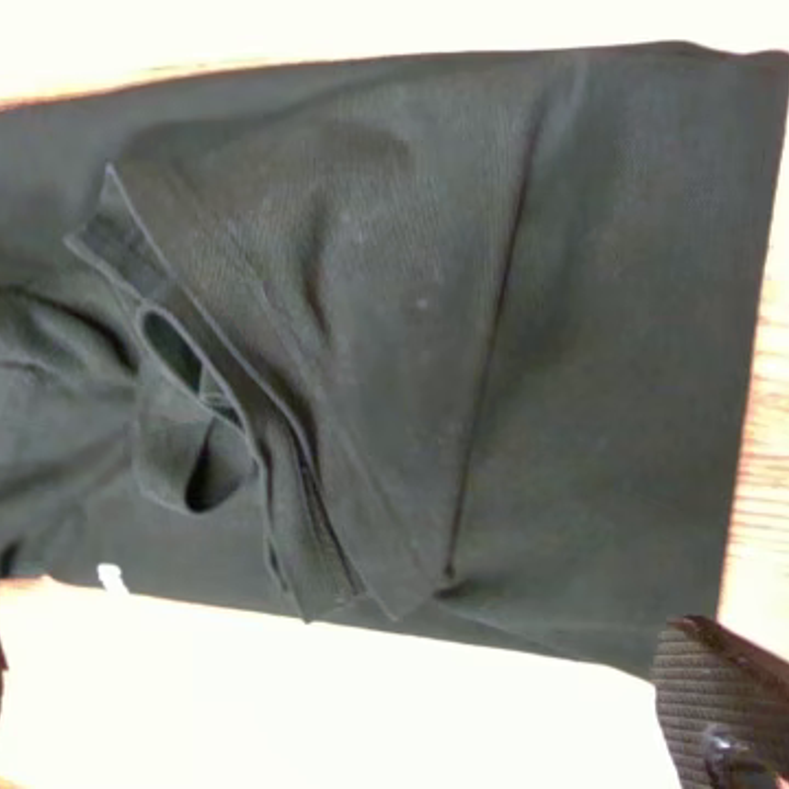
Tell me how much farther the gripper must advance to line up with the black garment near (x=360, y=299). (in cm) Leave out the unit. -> 15.3
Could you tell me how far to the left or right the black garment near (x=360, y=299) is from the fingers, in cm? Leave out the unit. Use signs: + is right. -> 1.0
